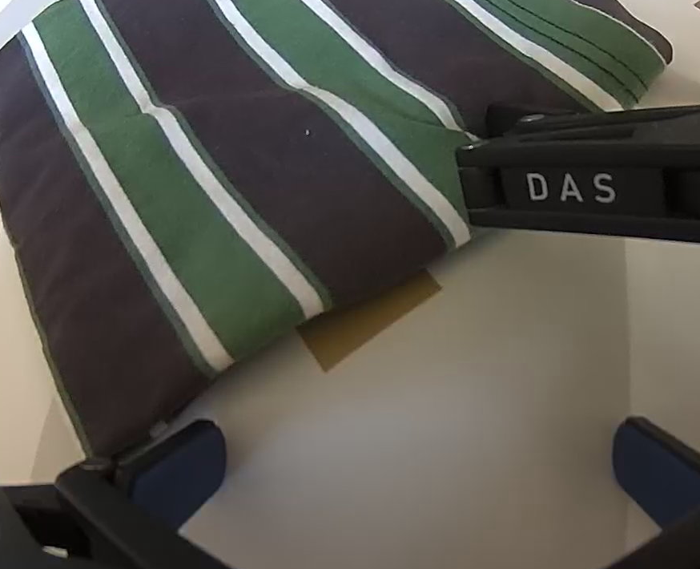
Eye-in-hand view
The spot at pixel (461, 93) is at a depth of 8 in.
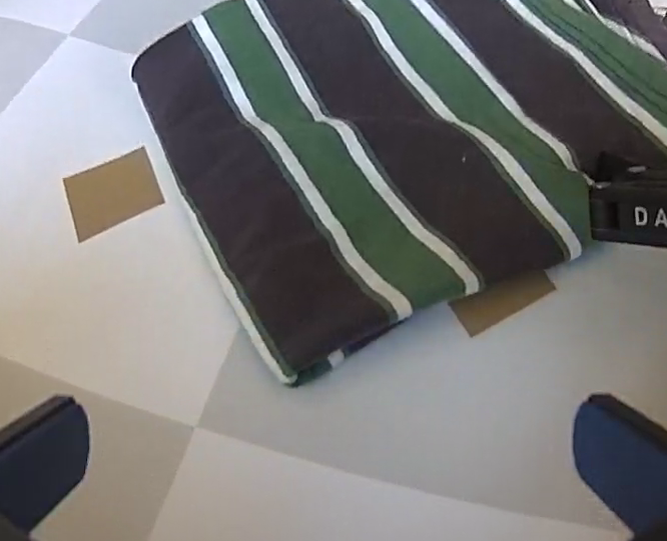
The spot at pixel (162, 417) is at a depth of 10 in.
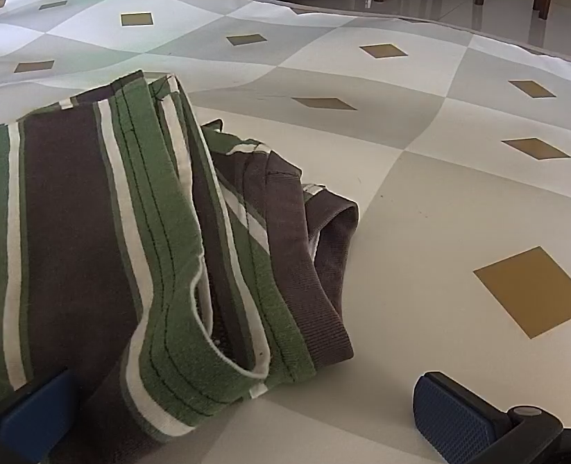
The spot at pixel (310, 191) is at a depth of 9 in.
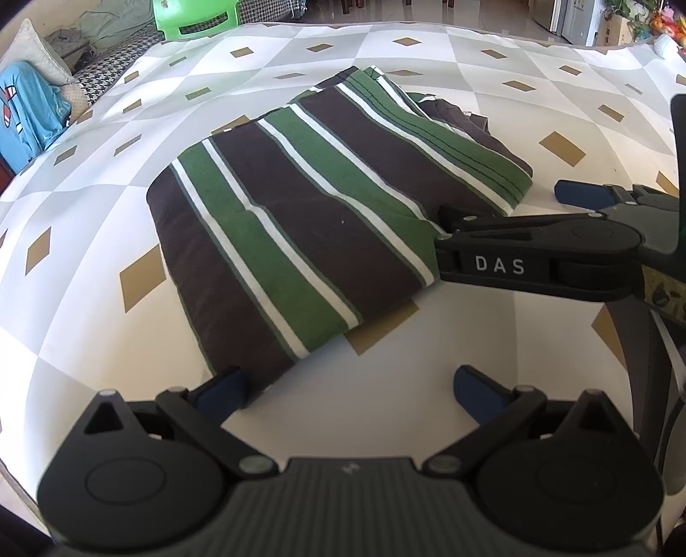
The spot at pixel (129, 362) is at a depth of 7 in.
